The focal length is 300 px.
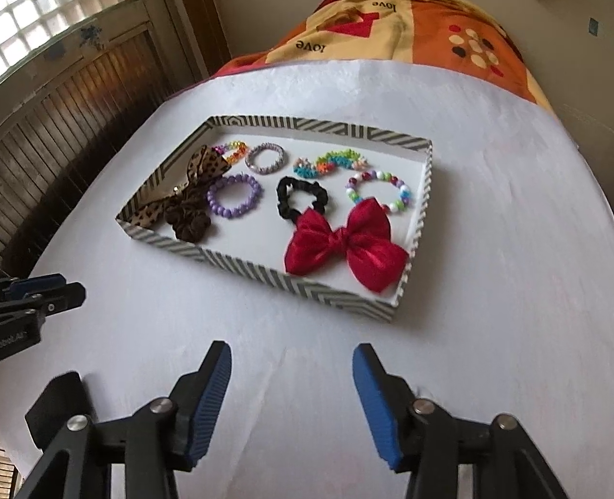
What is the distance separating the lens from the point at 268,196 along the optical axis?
1.093 feet

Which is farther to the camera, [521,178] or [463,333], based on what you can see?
[521,178]

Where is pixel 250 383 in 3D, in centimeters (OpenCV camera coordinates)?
(-4.5, 10.6, 21.4)

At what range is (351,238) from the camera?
260 millimetres

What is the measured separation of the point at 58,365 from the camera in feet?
0.761

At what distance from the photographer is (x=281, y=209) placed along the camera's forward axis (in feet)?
0.992

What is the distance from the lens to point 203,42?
65.5cm

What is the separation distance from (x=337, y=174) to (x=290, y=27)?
1.999ft

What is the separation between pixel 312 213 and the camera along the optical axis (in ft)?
0.911

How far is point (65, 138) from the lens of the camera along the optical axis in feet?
1.368

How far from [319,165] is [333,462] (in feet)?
0.999

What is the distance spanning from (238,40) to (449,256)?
0.856m

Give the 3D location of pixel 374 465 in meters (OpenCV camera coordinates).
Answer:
(0.052, 0.154, 0.167)

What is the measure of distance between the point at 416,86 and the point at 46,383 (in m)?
0.641

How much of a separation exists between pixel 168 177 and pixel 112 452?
1.228 ft

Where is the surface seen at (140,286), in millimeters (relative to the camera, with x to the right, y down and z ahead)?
(-180, 38, 282)

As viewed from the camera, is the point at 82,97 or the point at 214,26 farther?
the point at 214,26

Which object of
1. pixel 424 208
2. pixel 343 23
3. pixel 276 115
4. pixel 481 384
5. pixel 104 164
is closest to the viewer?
pixel 481 384

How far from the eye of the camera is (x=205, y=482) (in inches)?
6.53

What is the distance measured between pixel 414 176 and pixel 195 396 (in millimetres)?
329

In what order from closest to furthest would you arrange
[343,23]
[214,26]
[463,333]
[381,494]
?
[381,494] < [463,333] < [343,23] < [214,26]

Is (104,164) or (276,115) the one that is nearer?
(276,115)

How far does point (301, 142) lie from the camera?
0.389 meters
